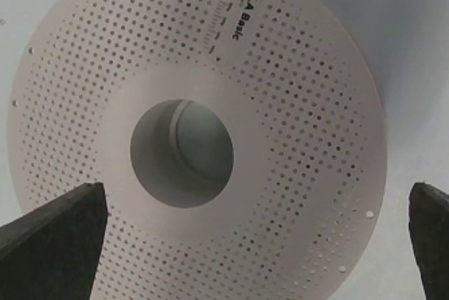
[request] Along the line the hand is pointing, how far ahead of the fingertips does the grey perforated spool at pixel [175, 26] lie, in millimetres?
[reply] 116
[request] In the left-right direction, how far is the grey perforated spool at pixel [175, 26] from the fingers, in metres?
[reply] left: 0.039
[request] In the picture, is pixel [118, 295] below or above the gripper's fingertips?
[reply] below
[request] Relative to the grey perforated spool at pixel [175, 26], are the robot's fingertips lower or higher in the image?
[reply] lower
